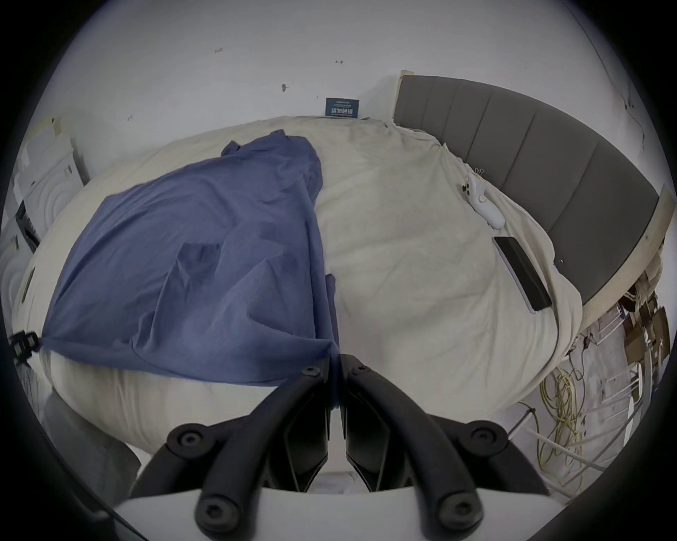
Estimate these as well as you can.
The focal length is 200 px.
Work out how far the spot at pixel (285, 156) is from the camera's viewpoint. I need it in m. 0.340 m
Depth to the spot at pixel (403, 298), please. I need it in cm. 20.1 cm
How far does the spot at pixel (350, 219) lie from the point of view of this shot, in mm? 270 mm
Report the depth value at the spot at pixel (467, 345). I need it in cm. 17.1 cm
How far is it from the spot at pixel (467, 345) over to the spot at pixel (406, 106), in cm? 99.4 cm
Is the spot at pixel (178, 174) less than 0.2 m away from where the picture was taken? No
